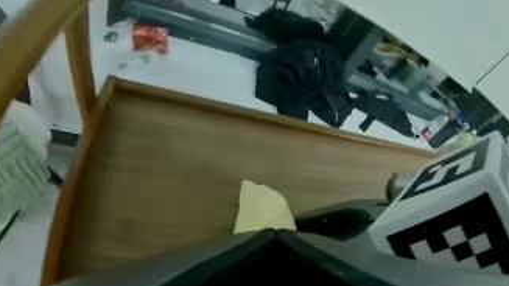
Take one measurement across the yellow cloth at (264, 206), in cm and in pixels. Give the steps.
Actual span ≈ 4.5 cm
Opposite edges: (240, 206), (288, 206)
Span in the image = 288 - 240 = 48 px
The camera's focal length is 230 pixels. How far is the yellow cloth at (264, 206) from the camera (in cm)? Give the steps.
Distance = focal length × actual span / span in the image = 230 × 4.5 / 48 = 21.6 cm
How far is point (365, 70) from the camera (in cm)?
130.0
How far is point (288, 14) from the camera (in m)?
1.010
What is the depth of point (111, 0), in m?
0.610
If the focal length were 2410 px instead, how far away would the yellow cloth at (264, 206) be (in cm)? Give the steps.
Distance = focal length × actual span / span in the image = 2410 × 4.5 / 48 = 225.9 cm
